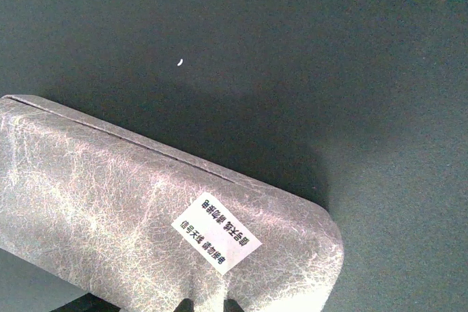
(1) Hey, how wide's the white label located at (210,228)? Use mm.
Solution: Maybe 26 mm.
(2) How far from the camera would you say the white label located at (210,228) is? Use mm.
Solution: 102 mm, roughly.
